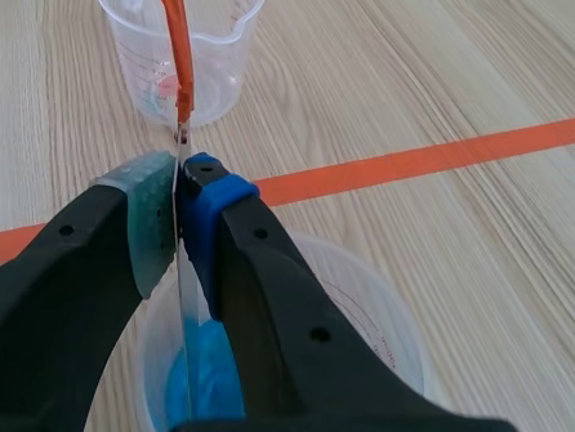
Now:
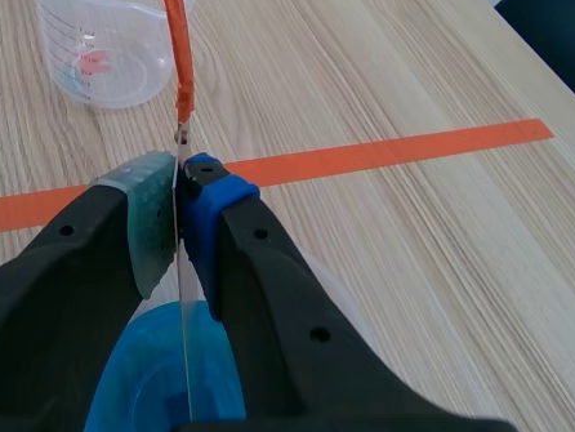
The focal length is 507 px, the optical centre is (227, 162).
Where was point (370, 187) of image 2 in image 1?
[445, 189]
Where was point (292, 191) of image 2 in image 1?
[362, 197]
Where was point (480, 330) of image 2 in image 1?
[570, 335]
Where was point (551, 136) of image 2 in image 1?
out of view
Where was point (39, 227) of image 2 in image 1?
hidden
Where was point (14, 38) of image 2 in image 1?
[101, 69]
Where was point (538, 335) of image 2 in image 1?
out of view
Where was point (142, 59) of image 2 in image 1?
[210, 81]
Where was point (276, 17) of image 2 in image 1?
[345, 24]
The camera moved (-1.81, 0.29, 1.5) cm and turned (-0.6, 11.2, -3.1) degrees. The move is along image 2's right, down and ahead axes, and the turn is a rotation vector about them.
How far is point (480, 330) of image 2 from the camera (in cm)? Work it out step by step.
In image 1: (570, 335)
Lens distortion: too large to triangulate
Depth by eye ≈ 26.7 cm
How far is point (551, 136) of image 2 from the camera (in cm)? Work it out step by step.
In image 1: out of view, so can't triangulate
Depth by eye ≈ 38.2 cm
